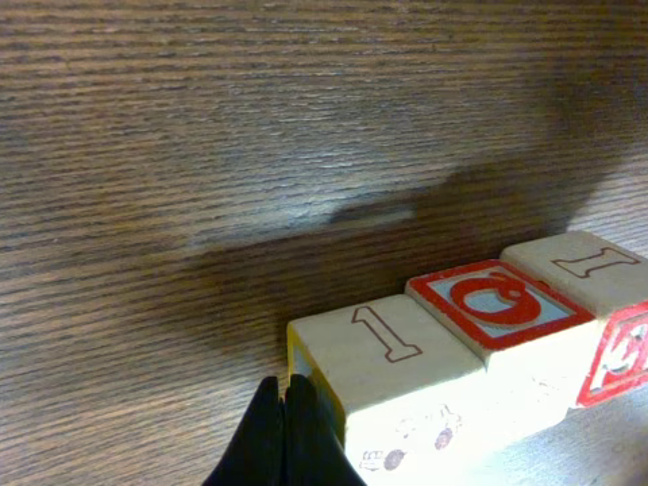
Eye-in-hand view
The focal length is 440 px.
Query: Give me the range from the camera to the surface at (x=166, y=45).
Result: Approximately 6.8 centimetres.
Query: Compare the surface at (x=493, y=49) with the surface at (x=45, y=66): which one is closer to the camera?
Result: The surface at (x=45, y=66) is closest.
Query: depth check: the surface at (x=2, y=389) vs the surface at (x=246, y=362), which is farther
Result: It's the surface at (x=246, y=362).
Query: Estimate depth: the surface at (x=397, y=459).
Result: It's 8.6 centimetres away.
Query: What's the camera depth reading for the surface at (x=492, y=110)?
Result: Estimated at 10.2 centimetres.
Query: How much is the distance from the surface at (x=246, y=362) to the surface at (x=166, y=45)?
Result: About 6.7 centimetres apart.
